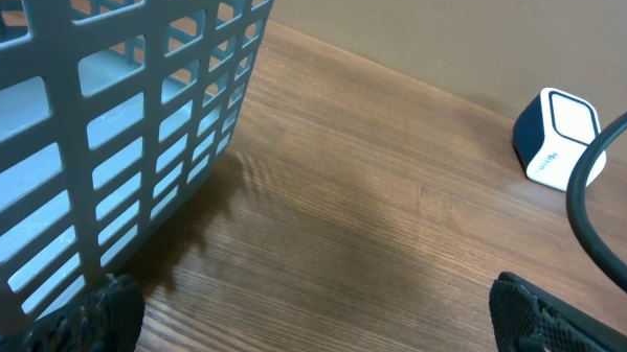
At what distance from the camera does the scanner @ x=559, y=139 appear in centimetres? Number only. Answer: 42.0
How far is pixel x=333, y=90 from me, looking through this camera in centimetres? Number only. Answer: 47.0
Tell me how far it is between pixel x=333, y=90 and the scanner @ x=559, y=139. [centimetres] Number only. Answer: 29.7
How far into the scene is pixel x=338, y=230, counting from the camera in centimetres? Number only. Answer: 30.0
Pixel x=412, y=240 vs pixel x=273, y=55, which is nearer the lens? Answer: pixel x=412, y=240
